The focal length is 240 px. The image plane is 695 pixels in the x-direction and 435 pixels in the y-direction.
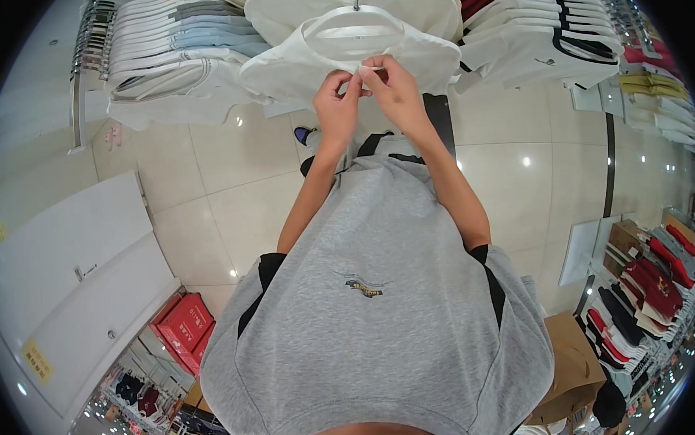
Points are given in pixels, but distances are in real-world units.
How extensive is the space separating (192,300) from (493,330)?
2.236m

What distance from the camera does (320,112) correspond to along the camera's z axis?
0.339 meters

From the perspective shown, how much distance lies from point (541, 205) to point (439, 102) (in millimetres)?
1034

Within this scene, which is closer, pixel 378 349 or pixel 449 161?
pixel 378 349

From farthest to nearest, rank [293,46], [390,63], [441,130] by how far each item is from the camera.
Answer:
1. [441,130]
2. [390,63]
3. [293,46]

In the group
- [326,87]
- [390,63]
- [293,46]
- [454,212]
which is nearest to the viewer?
[293,46]

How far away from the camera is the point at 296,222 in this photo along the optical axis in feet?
1.379

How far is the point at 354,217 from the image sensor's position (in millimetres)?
298

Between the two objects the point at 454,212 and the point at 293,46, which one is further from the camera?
the point at 454,212

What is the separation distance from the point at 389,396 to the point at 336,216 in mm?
202

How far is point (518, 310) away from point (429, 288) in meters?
0.130

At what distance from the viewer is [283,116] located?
61.61 inches

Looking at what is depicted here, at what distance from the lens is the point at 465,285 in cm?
24.1

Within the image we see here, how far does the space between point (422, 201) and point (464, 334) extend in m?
0.245

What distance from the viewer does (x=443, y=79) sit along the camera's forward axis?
1.481 feet

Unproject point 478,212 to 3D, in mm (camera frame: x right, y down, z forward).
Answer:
(219, -11, 364)

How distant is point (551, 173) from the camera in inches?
50.03

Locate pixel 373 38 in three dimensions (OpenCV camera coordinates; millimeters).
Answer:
(40, -272, 293)

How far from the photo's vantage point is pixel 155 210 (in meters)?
1.657

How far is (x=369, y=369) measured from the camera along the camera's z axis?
164 millimetres

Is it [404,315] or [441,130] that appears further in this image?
[441,130]

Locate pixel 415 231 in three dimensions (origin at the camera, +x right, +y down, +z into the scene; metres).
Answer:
(0.091, 0.018, 0.315)

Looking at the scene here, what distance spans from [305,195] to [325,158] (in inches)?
2.89
